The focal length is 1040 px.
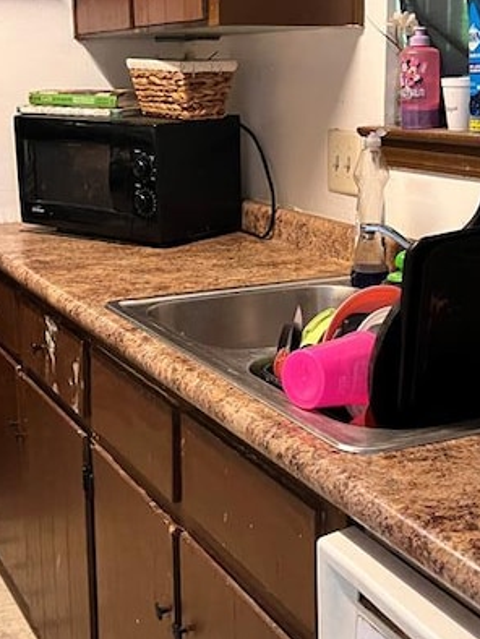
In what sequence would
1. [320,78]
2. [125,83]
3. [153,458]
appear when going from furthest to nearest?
[125,83] > [320,78] > [153,458]

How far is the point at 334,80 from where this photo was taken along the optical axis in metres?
2.07

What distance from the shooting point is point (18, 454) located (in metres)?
2.29

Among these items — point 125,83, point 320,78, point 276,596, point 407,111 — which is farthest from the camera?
point 125,83

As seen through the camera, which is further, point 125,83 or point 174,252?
point 125,83

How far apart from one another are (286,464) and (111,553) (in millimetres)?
747

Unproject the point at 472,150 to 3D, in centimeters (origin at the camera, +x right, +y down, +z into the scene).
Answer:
(38, -27, 166)

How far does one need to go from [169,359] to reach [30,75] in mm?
1512

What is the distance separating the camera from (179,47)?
2.72 m

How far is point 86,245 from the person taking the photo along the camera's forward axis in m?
2.30

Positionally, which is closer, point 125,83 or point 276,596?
point 276,596

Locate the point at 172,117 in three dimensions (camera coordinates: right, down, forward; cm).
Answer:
(-15, -44, 228)

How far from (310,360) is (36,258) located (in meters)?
1.11

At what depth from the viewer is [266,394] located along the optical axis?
1208 mm

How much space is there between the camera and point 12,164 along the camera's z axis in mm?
2661

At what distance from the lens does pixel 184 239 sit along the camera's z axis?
7.44 feet

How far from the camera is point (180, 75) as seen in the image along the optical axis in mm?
2234

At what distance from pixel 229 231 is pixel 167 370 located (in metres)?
1.10

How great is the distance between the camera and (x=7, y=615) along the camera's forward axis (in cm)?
254

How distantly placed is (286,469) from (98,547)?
808 mm

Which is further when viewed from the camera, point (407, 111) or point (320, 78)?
point (320, 78)

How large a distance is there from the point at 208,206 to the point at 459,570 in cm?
161

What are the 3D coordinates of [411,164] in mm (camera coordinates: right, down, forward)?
(302, -273, 1818)
